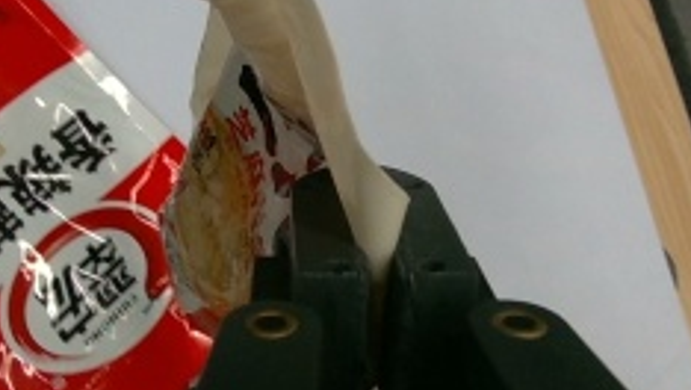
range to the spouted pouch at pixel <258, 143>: 0.122 m
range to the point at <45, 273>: 0.275 m
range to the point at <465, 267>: 0.080 m
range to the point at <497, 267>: 0.381 m
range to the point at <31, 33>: 0.286 m
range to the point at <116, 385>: 0.271 m
